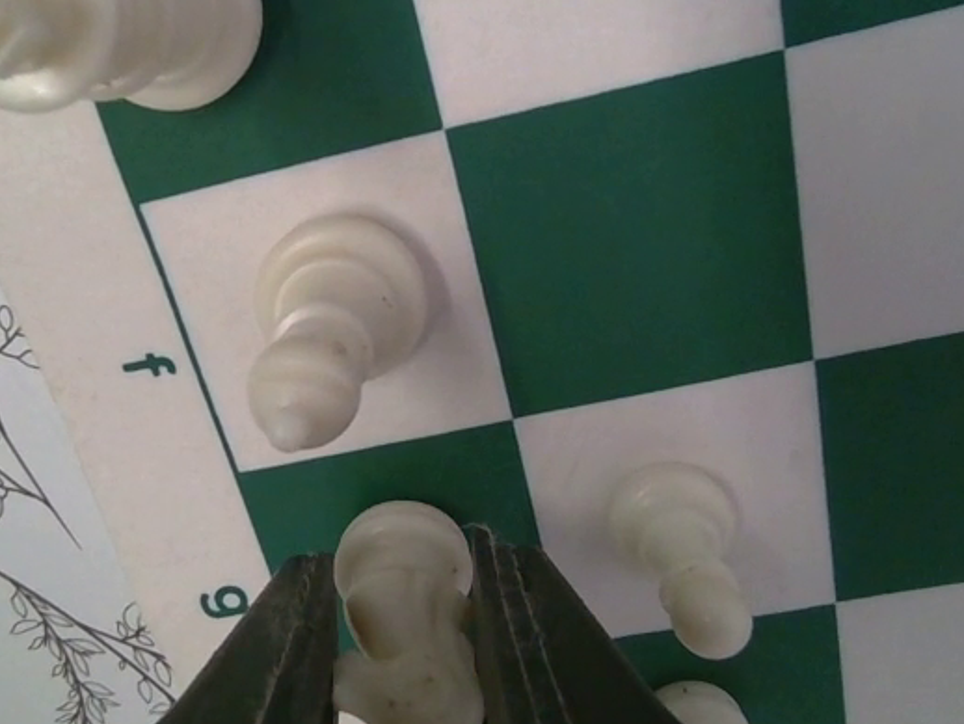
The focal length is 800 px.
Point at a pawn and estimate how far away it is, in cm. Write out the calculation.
Position in the image: (680, 536)
Edge pixels: (646, 467), (738, 652)
Apparent size = √((738 − 646)² + (652 − 467)²) = 207 px
Physical size ≈ 2.4 cm
Depth = focal length × physical size / apparent size = 800 × 2.4 / 207 = 9.3 cm
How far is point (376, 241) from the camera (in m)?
0.091
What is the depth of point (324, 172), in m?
0.092
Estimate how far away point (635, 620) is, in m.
0.111
